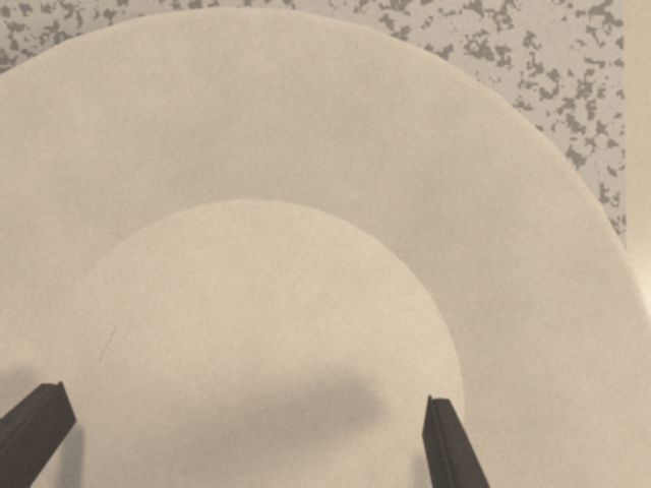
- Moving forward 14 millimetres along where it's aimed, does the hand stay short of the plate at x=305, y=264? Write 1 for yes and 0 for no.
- 1
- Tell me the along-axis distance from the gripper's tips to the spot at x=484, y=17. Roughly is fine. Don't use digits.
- seventy-one millimetres
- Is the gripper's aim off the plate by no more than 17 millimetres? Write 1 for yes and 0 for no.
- 0
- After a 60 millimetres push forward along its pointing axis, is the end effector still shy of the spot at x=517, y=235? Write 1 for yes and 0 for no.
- 0
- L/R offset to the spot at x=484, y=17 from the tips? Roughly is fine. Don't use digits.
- right seventy-three millimetres
